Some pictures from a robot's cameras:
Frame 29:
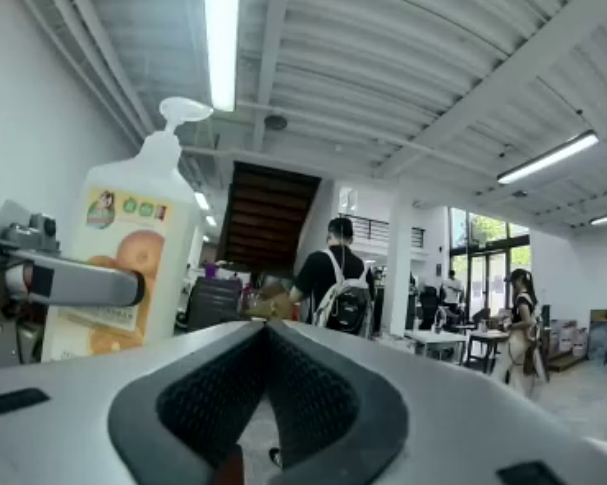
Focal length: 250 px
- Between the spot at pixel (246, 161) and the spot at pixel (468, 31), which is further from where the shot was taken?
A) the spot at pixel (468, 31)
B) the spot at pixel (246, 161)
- B
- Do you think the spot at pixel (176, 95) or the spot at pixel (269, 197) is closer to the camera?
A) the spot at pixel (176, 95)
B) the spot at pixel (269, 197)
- A
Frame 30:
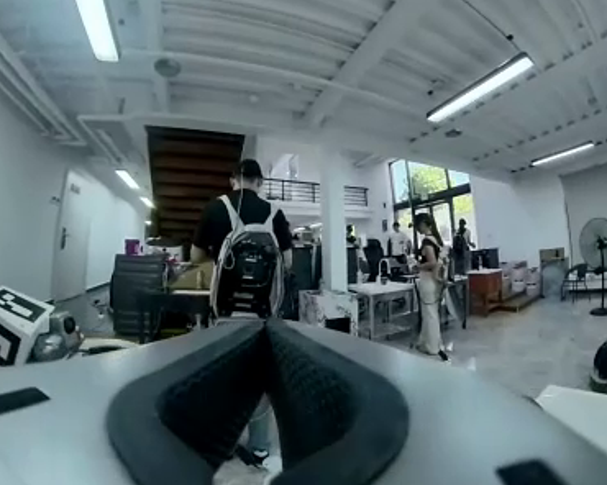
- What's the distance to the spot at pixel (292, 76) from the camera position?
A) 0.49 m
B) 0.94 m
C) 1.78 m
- C
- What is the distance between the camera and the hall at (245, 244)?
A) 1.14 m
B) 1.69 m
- A
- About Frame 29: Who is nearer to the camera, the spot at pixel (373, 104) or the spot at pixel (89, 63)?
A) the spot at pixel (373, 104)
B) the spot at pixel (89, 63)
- B
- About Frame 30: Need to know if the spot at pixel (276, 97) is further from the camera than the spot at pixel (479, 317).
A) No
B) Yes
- A
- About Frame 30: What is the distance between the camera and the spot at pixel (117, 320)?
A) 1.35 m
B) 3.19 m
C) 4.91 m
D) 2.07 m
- D
